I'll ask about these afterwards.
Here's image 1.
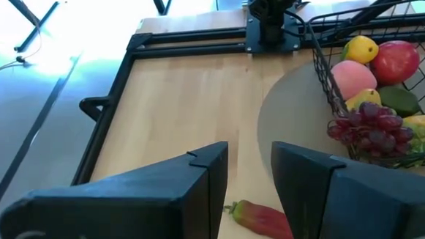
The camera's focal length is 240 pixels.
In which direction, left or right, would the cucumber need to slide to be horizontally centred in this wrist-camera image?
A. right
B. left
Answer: B
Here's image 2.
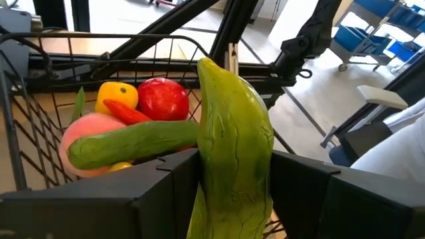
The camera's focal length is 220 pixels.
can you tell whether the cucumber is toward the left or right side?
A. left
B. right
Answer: A
